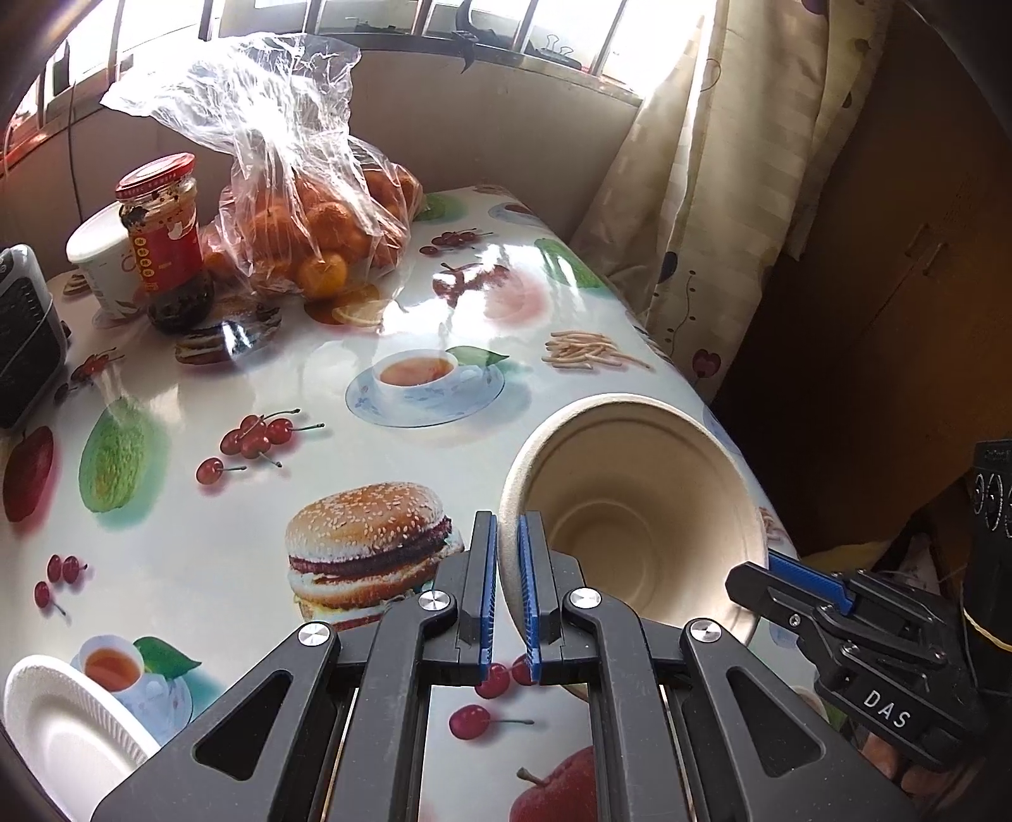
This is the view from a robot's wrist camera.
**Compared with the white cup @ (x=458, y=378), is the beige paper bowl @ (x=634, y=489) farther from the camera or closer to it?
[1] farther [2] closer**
[2]

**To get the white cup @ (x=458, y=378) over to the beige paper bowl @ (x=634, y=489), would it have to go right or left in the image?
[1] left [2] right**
[2]

